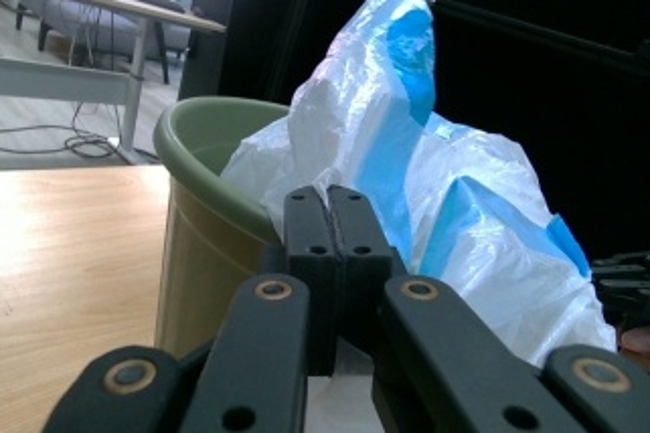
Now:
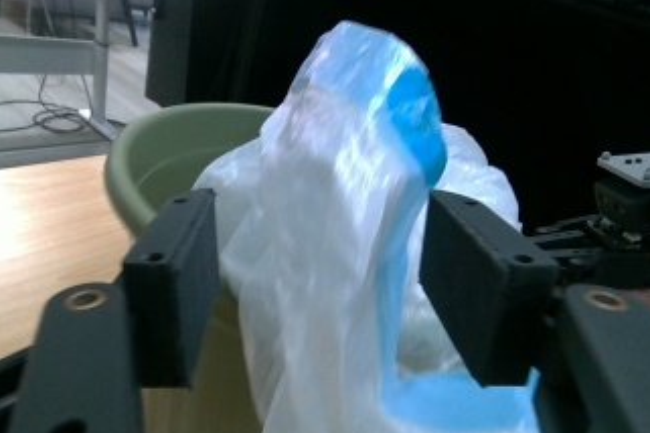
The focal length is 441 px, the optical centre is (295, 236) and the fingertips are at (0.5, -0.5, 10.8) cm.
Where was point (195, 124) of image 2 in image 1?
[234, 117]
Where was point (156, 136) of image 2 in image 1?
[199, 121]
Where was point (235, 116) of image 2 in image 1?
[268, 115]
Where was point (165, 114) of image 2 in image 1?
[209, 101]
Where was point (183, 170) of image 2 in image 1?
[220, 160]
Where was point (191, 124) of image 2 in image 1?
[231, 116]
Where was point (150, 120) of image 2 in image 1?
[195, 104]
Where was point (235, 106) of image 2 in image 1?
[270, 105]
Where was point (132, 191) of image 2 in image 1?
[186, 151]
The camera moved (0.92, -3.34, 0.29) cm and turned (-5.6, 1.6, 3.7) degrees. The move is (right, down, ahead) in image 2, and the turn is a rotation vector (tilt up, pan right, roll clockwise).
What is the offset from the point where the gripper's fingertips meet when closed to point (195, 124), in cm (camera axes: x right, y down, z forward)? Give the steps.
Same point in image 1: (234, 117)
Lens distortion: small
Corrected for the turn = (234, 117) rotated by (5.6, -1.6, -3.7) degrees = (210, 74)
Shift in y = 74 - 124 = -50 px
Pixels from centre = 74 - 236 = -162 px
Depth = (focal length × move down - pixels from centre × move ahead) / shift = (441 × (-3.34) - (-162) × 0.29) / (-50) = (-1472.94 - (-46.98)) / (-50) = -1425.96 / (-50) = 28.5 cm
Right of the camera = (x - centre x) × depth / focal length = (195 - 295) × 28.5 / 441 = -6.5 cm
Down from the camera = (y - centre y) × depth / focal length = (124 - 236) × 28.5 / 441 = -7.2 cm
Offset = (right, down, depth) - fingertips = (-6.5, -7.2, 28.5) - (0.5, -0.5, 10.8) = (-7.0, -6.7, 17.7) cm
Between the fingers? no
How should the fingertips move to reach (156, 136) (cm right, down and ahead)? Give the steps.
Same point in image 1: (199, 121)
Lens distortion: small
Corrected for the turn = (199, 121) rotated by (5.6, -1.6, -3.7) degrees = (174, 80)
Shift in y = 80 - 136 = -56 px
Pixels from centre = 80 - 236 = -156 px
Depth = (focal length × move down - pixels from centre × move ahead) / shift = (441 × (-3.34) - (-156) × 0.29) / (-56) = (-1472.94 - (-45.24)) / (-56) = -1427.7 / (-56) = 25.5 cm
Right of the camera = (x - centre x) × depth / focal length = (156 - 295) × 25.5 / 441 = -8.0 cm
Down from the camera = (y - centre y) × depth / focal length = (136 - 236) × 25.5 / 441 = -5.8 cm
Offset = (right, down, depth) - fingertips = (-8.0, -5.8, 25.5) - (0.5, -0.5, 10.8) = (-8.5, -5.3, 14.7) cm
Between the fingers? no
